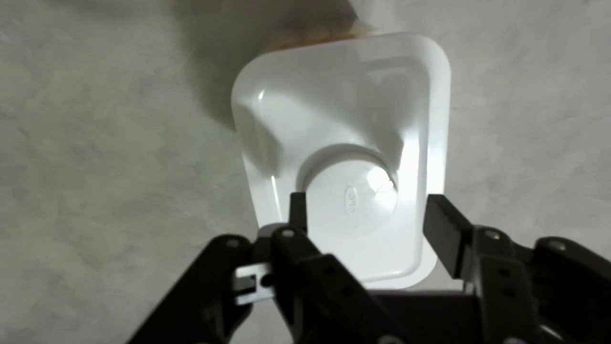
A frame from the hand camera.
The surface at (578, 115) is 0.0 cm above the table.
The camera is 33.1 cm above the table.
